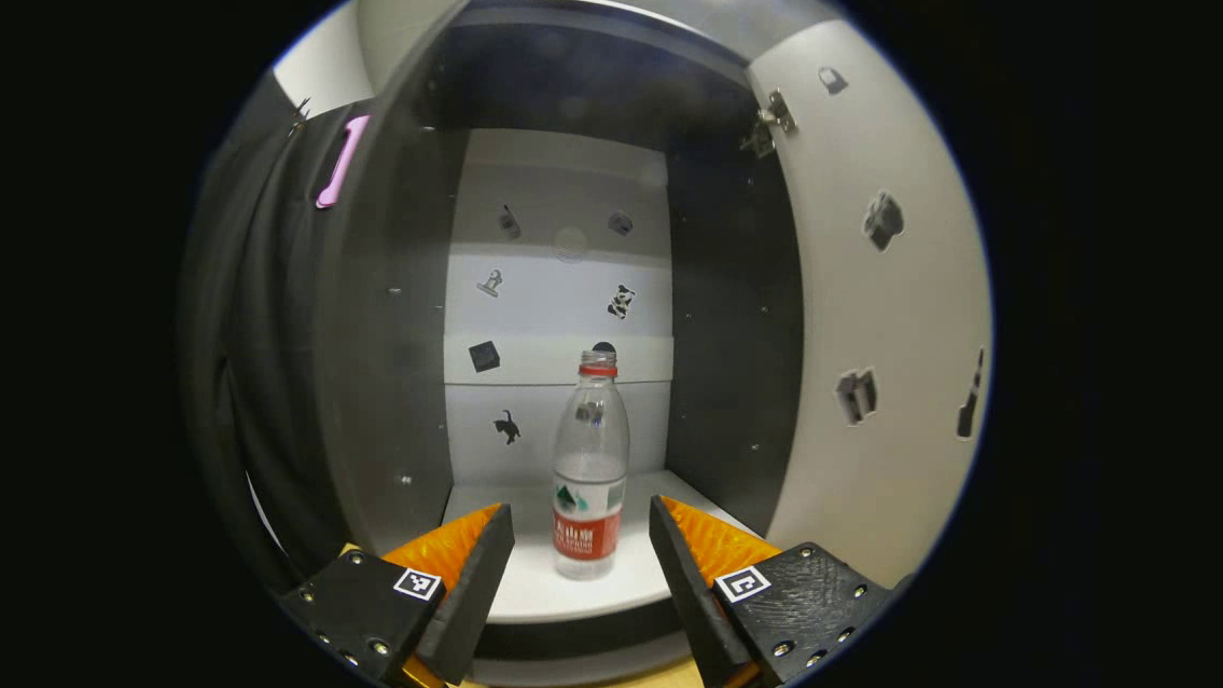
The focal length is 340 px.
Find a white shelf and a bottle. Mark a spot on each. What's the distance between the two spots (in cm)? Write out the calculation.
White shelf: at (540, 591), depth ≈ 22.2 cm
Bottle: at (589, 465), depth ≈ 23.4 cm
Difference across the image ≈ 15.5 cm
Depth difference = 23.4 - 22.2 = 1.2 cm
Straight-line distance = sqrt(difference across the image^2 + depth difference^2) = sqrt(15.5^2 + 1.2^2) = 15.5 cm
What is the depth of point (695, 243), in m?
0.464
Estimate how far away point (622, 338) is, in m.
0.517
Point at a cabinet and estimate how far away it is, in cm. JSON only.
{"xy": [384, 354], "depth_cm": 22.7}
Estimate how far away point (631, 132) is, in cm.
46.2
